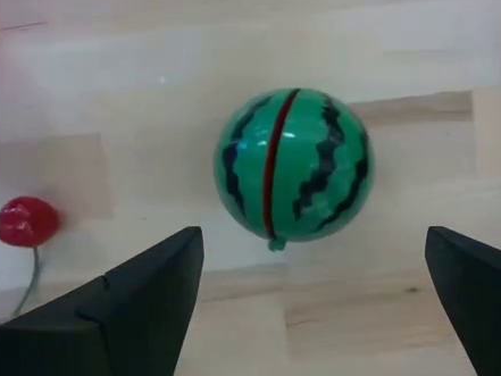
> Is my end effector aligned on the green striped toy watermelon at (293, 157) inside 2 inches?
yes
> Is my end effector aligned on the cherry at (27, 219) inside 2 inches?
no
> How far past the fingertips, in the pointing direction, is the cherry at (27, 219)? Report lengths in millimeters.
52 millimeters
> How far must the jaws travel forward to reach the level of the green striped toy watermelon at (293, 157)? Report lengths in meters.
0.023 meters
